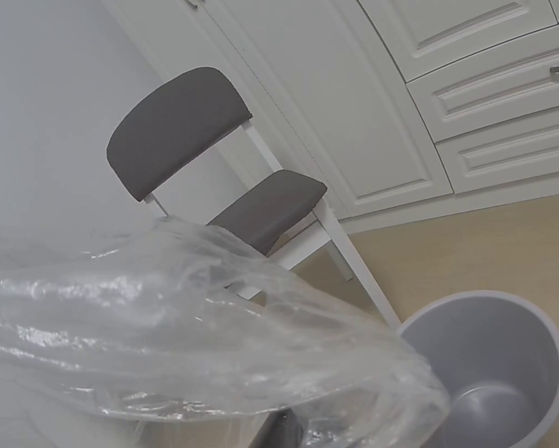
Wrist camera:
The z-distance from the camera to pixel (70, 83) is 98 cm.
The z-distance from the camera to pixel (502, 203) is 71 cm.
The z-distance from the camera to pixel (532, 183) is 62 cm.
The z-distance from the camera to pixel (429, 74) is 62 cm.
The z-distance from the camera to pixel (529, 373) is 28 cm.
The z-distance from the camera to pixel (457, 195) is 79 cm.
